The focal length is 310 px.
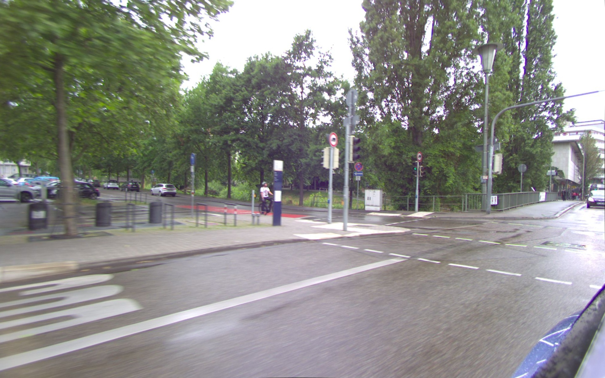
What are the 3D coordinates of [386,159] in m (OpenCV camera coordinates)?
(5.82, -1.65, 20.62)

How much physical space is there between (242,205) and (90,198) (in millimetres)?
14427

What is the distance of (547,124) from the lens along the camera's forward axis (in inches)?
1752

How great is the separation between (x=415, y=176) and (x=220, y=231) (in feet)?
46.1

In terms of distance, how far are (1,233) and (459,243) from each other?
13814 millimetres

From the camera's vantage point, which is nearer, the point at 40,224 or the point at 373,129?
the point at 40,224

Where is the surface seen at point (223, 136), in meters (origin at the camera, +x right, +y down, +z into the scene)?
(-6.48, -4.04, 26.89)

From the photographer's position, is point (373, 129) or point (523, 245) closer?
point (523, 245)

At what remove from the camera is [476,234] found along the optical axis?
10.3 meters

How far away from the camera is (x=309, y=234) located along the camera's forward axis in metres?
9.70

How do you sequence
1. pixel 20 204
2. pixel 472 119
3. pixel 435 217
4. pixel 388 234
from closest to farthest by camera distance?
pixel 388 234, pixel 435 217, pixel 472 119, pixel 20 204

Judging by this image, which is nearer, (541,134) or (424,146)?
(424,146)

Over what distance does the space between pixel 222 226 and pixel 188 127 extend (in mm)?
20213

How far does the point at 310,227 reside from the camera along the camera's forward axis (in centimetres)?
1161

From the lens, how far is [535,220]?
579 inches

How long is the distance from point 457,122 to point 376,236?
43.3ft

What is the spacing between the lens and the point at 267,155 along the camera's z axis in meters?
26.7

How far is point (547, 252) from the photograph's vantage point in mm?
7585

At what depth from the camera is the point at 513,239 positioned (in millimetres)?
9539

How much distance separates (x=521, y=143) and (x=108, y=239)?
5138cm

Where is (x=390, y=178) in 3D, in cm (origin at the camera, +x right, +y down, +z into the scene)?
(621, -46, 2119)

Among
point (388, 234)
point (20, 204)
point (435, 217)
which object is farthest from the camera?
point (20, 204)

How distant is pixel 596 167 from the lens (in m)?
62.3
